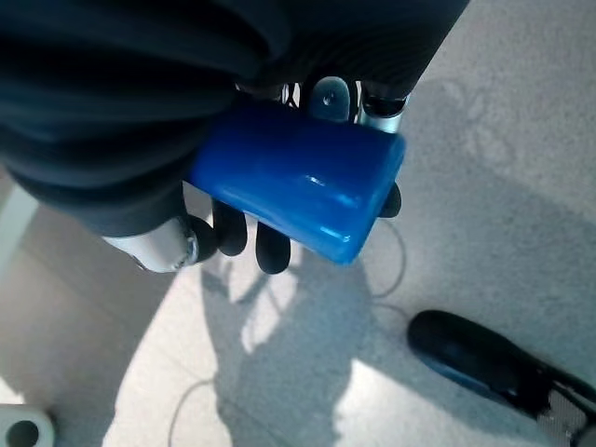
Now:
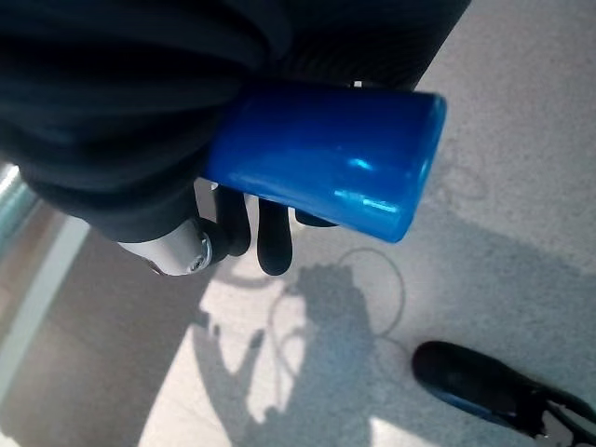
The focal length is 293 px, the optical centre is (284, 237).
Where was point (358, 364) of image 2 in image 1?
[350, 327]
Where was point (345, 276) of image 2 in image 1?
hidden
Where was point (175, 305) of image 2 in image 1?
hidden
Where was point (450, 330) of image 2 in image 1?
[453, 300]
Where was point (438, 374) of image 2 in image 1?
[434, 344]
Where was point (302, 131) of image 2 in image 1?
moved
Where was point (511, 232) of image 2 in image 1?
[538, 199]
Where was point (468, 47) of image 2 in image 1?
out of view
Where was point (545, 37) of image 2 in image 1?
out of view
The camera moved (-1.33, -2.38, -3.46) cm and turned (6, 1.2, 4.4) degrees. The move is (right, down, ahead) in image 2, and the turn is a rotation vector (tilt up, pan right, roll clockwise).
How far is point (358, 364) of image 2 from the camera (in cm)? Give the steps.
In image 1: (350, 327)
Lens distortion: small
With the camera's turn undone = (350, 327) rotated by (-6, -1.2, -4.4) degrees = (354, 356)
Disparity in y = 356 - 364 = -8 px, too small to triangulate
Depth by eye ~ 40.0 cm
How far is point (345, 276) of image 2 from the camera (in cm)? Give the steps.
In image 1: hidden, so can't triangulate
Depth by eye ~ 42.2 cm
